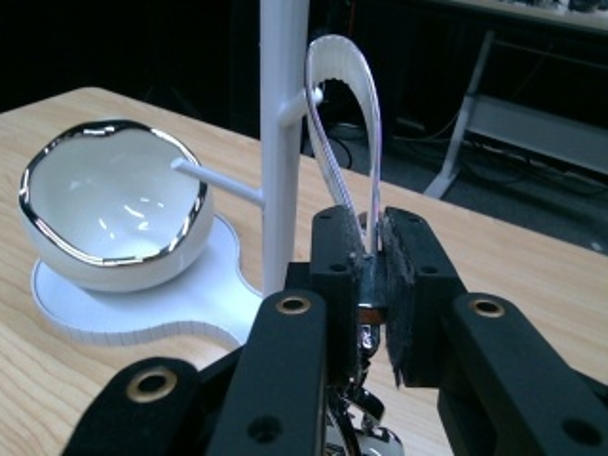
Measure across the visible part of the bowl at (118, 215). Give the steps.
Real span ≈ 12.8 cm
Opposite edges: (82, 126), (151, 286)
Apparent span = √((151 − 82)² + (286 − 126)²) = 174 px
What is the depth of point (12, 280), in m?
0.35
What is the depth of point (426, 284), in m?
0.08
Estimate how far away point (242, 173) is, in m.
0.51
